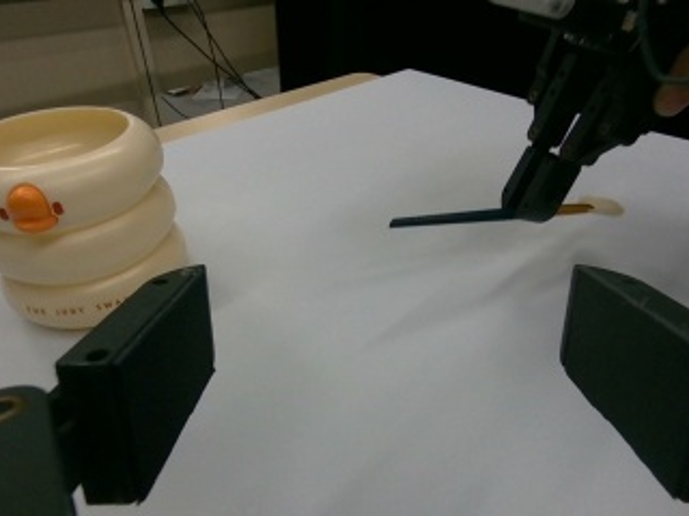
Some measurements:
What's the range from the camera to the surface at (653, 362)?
7.4 cm
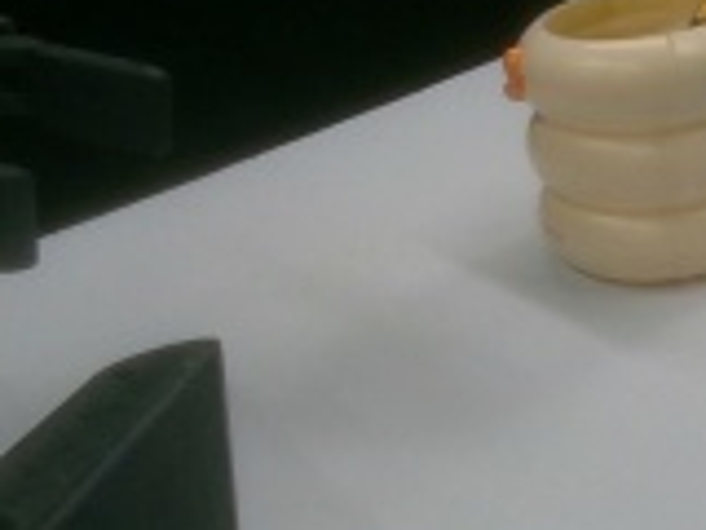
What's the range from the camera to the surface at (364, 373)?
36.7 cm
